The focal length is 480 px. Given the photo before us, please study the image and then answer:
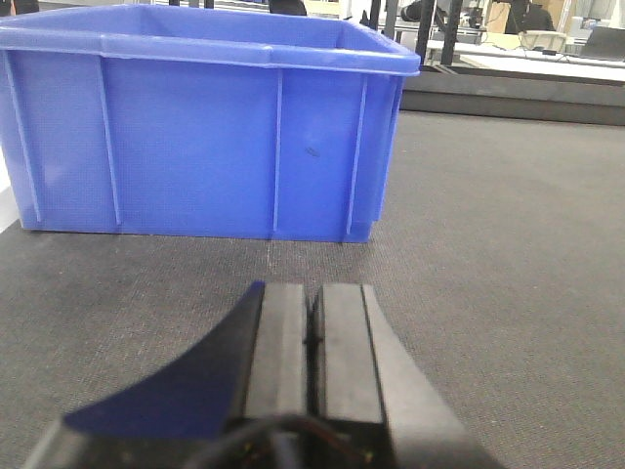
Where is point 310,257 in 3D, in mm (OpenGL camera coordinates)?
(8, -39, -420)

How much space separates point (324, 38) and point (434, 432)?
765mm

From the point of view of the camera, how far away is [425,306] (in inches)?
14.51

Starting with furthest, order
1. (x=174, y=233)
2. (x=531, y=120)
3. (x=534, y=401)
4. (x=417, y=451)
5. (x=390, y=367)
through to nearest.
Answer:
(x=531, y=120) → (x=174, y=233) → (x=534, y=401) → (x=390, y=367) → (x=417, y=451)

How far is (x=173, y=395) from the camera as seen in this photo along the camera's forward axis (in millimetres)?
73

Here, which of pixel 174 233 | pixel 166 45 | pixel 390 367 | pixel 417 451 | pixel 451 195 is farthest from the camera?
pixel 451 195

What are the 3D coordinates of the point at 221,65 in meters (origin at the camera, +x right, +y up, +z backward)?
(-0.061, 0.111, -0.368)

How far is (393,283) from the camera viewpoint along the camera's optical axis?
1.290 ft

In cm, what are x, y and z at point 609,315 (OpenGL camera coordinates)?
(24.0, -8.0, -37.8)

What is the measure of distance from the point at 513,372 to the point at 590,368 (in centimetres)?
5.6

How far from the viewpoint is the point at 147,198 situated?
1.367 feet

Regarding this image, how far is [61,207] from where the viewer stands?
1.364 ft

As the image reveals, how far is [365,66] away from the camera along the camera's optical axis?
0.37 metres

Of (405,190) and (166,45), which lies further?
(405,190)

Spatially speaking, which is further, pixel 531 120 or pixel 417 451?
pixel 531 120

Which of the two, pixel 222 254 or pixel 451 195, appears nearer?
pixel 222 254

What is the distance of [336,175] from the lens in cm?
41.8

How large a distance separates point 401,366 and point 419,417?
1.4cm

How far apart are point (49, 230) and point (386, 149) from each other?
0.30m

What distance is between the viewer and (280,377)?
0.08 metres

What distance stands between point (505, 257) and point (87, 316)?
35.8 centimetres

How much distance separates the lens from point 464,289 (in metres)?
0.40

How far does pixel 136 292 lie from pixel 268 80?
18.8cm
